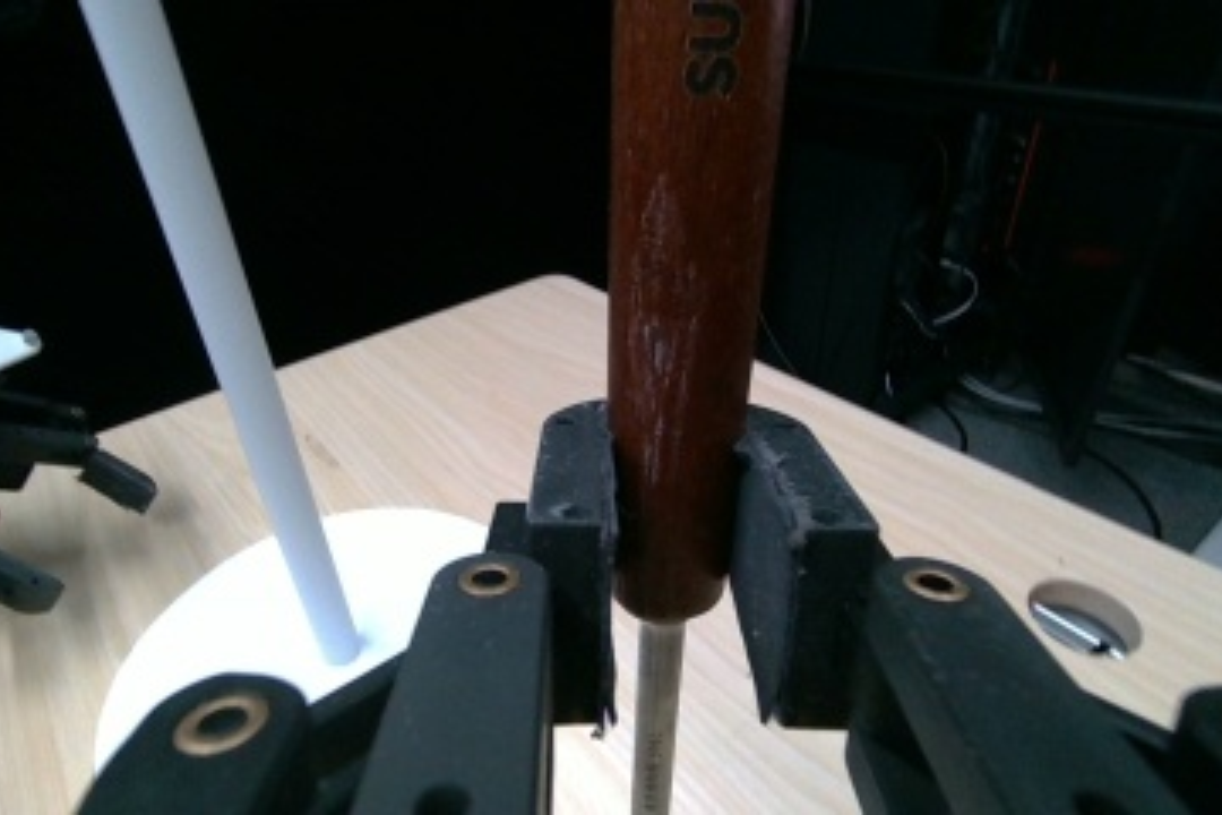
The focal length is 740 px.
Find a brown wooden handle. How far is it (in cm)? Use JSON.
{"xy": [700, 52], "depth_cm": 7.1}
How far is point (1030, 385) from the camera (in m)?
1.72
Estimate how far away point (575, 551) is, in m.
0.07
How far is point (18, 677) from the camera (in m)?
0.36
